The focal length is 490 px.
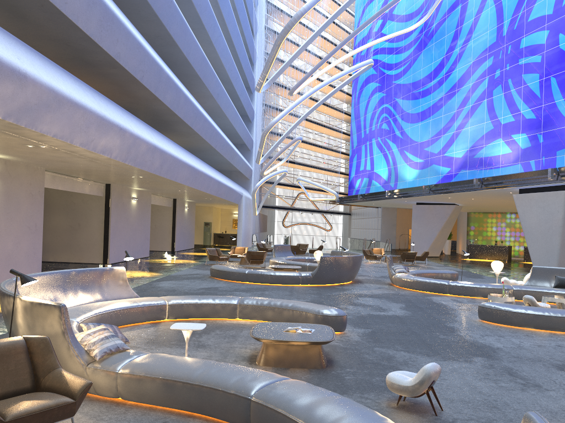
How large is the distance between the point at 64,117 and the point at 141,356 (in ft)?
20.5

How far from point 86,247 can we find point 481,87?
2249cm

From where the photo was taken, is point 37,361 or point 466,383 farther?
point 466,383

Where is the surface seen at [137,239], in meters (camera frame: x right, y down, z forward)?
(-7.19, 0.55, 24.26)

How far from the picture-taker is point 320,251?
1903 cm

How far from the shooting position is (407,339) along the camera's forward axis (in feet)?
27.7

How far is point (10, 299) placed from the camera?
18.4 ft

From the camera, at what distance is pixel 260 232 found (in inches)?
2066

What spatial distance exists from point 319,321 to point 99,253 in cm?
1484

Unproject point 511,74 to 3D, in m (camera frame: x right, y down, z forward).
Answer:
(11.84, -7.99, 25.31)

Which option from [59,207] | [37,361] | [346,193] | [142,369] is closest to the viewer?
[37,361]

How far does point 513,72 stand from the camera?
82.4 ft

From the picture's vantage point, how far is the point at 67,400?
13.2 ft

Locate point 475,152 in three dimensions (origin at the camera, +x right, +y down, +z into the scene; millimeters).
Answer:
(11023, -4302, 27873)

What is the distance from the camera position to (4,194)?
43.8ft

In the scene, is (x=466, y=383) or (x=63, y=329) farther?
(x=466, y=383)

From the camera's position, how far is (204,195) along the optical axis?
2761 cm

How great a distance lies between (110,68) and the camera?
15.6 m

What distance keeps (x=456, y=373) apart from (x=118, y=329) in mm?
4376

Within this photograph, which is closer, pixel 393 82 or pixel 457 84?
pixel 457 84

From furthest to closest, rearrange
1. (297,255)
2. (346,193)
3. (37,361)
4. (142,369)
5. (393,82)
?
1. (346,193)
2. (393,82)
3. (297,255)
4. (142,369)
5. (37,361)

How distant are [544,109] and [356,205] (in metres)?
25.6

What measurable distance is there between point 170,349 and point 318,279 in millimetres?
8891
